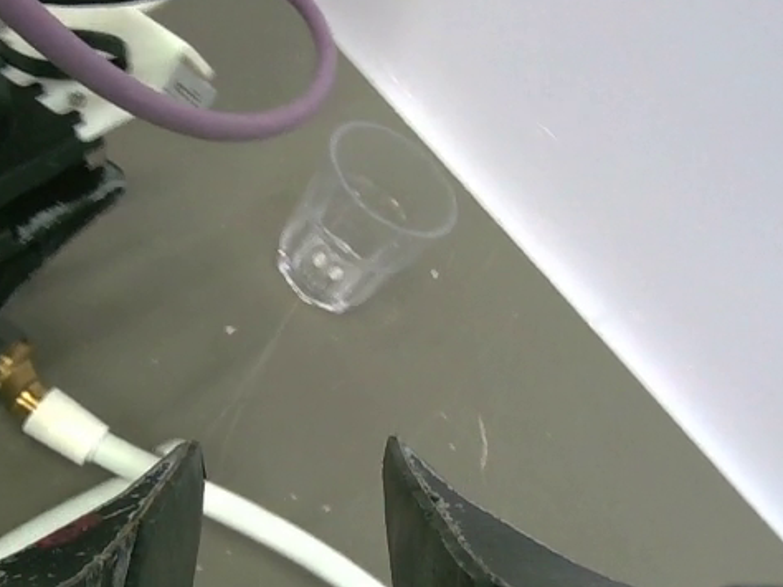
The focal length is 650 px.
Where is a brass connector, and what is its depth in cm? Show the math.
Position in the image: (12, 377)
Endpoints: (1, 356), (40, 399)
Apparent size = √((40 − 1)² + (399 − 356)²) = 58 px
Real size ≈ 2.4 cm
Depth = focal length × real size / apparent size = 650 × 2.4 / 58 = 26.9 cm
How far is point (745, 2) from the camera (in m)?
0.426
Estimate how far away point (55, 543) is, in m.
0.090
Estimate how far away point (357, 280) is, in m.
0.390
